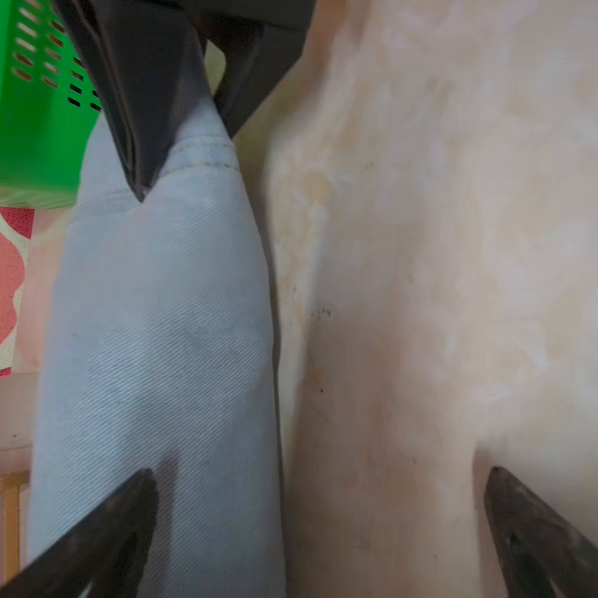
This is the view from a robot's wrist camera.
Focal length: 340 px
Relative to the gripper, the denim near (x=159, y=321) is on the left.
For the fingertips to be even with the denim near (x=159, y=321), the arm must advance 3 cm.
